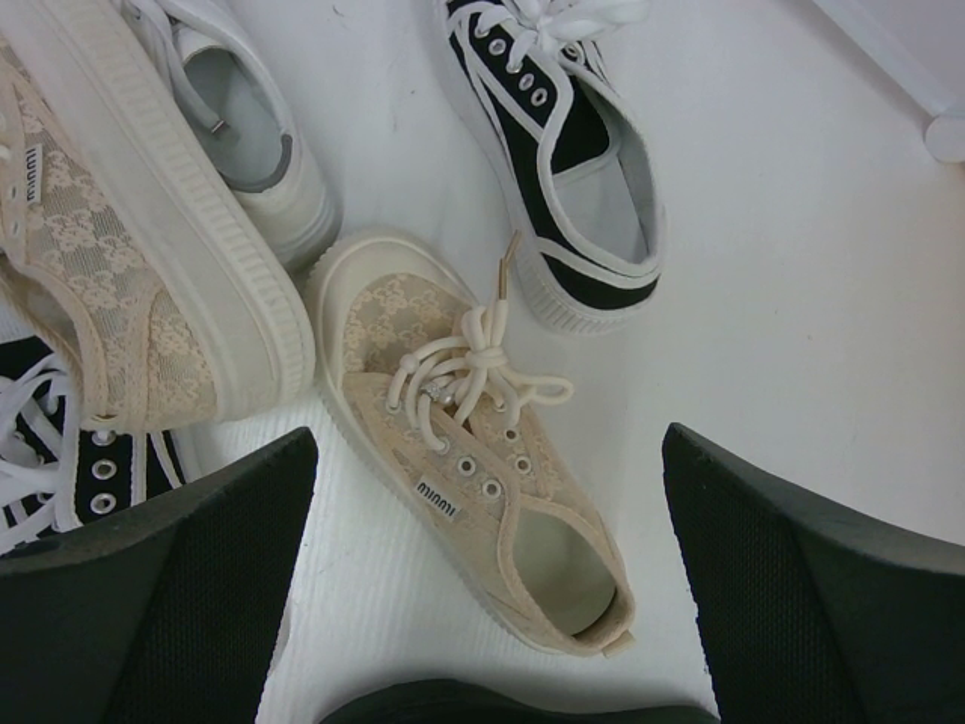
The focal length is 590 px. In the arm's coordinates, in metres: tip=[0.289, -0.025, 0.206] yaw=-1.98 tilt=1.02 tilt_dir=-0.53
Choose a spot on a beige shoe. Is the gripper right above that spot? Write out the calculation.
Beige shoe: at (427, 398)
Where the gripper would land: (433, 440)
Gap right in the image: about -0.003 m
Gap up in the image: about 0.019 m
Image right, in the arm's axes = (cos(yaw), sin(yaw)) = (cos(-1.98), sin(-1.98)) = (-0.398, -0.917)
Image up, in the arm's axes = (-sin(yaw), cos(yaw)) = (0.917, -0.398)
Move = gap right * image right + gap up * image up = -0.003 * (-0.398, -0.917) + 0.019 * (0.917, -0.398) = (0.019, -0.005) m
Goal = tip + move = (0.289, -0.025) + (0.019, -0.005) = (0.308, -0.030) m
Distance to move = sqrt(0.019^2 + (-0.005)^2) = 0.01965 m
Lined up (within 0.02 m)? 0.01965 < 0.02, so yes
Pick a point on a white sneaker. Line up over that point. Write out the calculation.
White sneaker: at (205, 59)
Where the gripper would land: (433, 440)
Gap right in the image: about -0.114 m
Gap up in the image: about 0.185 m
Image right, in the arm's axes = (cos(yaw), sin(yaw)) = (cos(-1.98), sin(-1.98)) = (-0.398, -0.917)
Image up, in the arm's axes = (-sin(yaw), cos(yaw)) = (0.917, -0.398)
Move = gap right * image right + gap up * image up = -0.114 * (-0.398, -0.917) + 0.185 * (0.917, -0.398) = (0.215, 0.031) m
Goal = tip + move = (0.289, -0.025) + (0.215, 0.031) = (0.504, 0.006) m
Distance to move = sqrt(0.215^2 + 0.031^2) = 0.217 m
Lined up before moving (within 0.02 m)? 0.217 >= 0.02, so no
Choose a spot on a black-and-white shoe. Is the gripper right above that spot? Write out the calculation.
Black-and-white shoe: at (520, 64)
Where the gripper would land: (433, 440)
Gap right in the image: about 0.039 m
Gap up in the image: about 0.185 m
Image right, in the arm's axes = (cos(yaw), sin(yaw)) = (cos(-1.98), sin(-1.98)) = (-0.398, -0.917)
Image up, in the arm's axes = (-sin(yaw), cos(yaw)) = (0.917, -0.398)
Move = gap right * image right + gap up * image up = 0.039 * (-0.398, -0.917) + 0.185 * (0.917, -0.398) = (0.154, -0.109) m
Goal = tip + move = (0.289, -0.025) + (0.154, -0.109) = (0.443, -0.134) m
Distance to move = sqrt(0.154^2 + (-0.109)^2) = 0.189 m
Lined up (within 0.02 m)? 0.189 >= 0.02, so no
